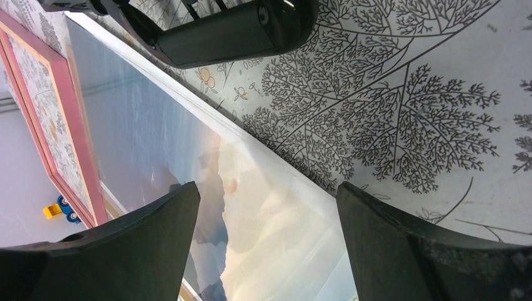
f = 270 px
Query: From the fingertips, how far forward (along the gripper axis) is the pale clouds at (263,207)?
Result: 0.7 inches
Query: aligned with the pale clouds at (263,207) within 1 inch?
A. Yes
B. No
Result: B. No
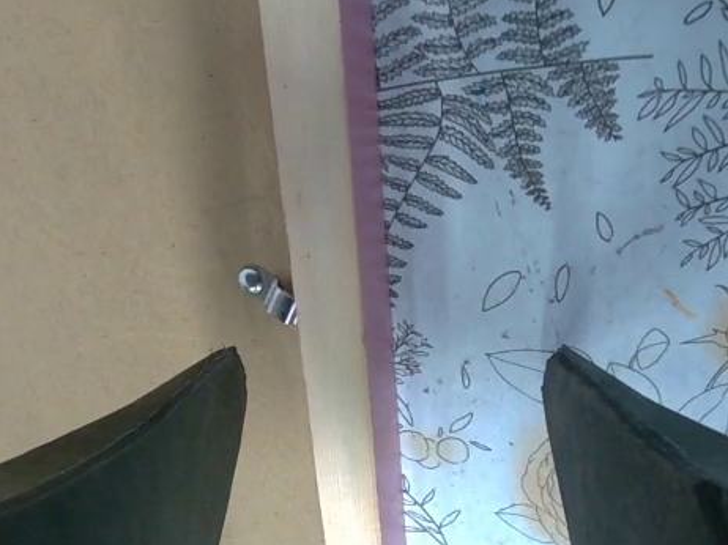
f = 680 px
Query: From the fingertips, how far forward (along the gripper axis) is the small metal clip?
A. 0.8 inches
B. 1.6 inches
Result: A. 0.8 inches
